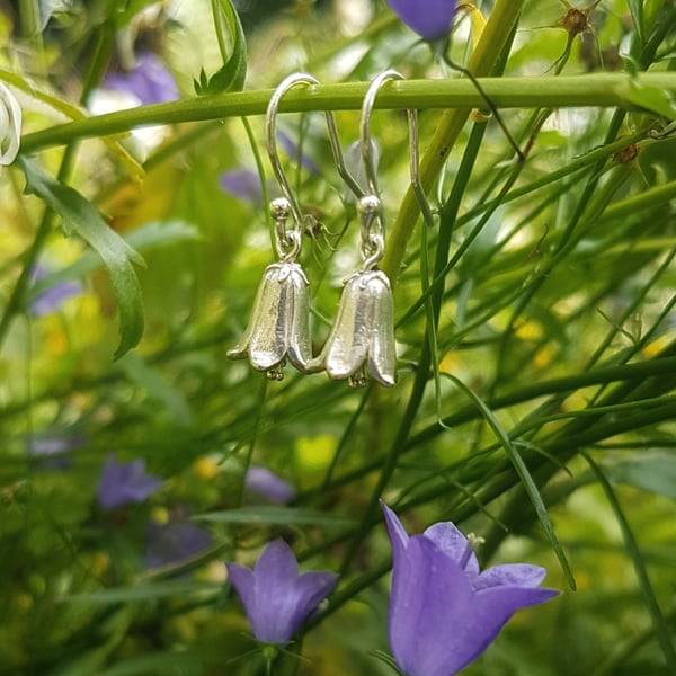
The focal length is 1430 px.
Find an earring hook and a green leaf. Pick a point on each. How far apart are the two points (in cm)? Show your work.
Earring hook: pixel (371, 177), depth ≈ 15.1 cm
Green leaf: pixel (523, 478), depth ≈ 15.6 cm
Difference across the image ≈ 3.6 cm
Depth difference = 15.6 - 15.1 = 0.5 cm
Straight-line distance = √(difference across the image² + depth difference²) = √(3.6² + 0.5²) = 3.6 cm
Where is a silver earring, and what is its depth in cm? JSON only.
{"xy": [367, 284], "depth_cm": 15.0}
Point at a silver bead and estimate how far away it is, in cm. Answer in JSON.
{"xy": [278, 322], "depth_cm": 15.4}
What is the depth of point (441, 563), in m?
0.153
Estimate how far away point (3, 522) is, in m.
0.236
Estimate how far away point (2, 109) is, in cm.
15.9
